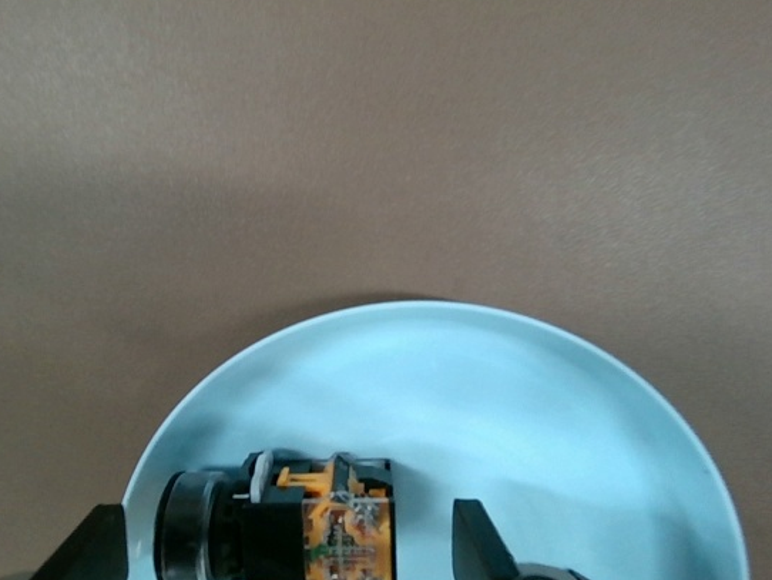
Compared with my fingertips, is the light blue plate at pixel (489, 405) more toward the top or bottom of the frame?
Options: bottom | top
top

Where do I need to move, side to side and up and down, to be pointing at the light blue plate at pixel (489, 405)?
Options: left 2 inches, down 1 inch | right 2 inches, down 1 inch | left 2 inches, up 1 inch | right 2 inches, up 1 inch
right 2 inches, up 1 inch

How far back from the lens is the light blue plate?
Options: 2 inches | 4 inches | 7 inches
7 inches

